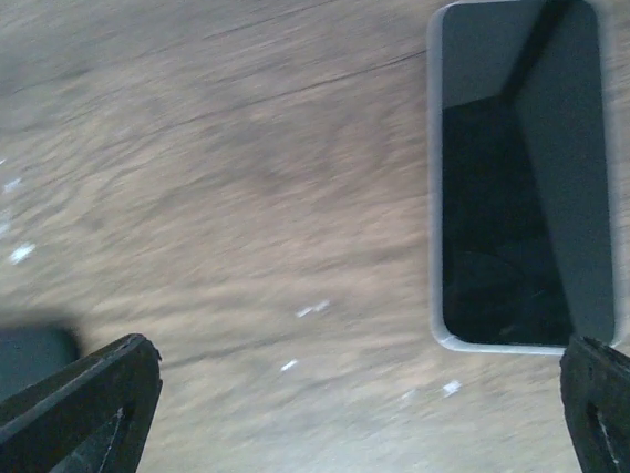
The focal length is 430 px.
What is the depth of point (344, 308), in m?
0.191
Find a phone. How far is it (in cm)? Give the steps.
Pixel: (525, 276)
Edge pixels: (430, 180), (610, 172)
Size in the image = √((610 - 430)² + (180 - 172)²) = 180 px
Physical size ≈ 7.2 cm
Depth = focal length × physical size / size in the image = 430 × 7.2 / 180 = 17.2 cm
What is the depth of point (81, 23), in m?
0.228
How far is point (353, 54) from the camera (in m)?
0.202
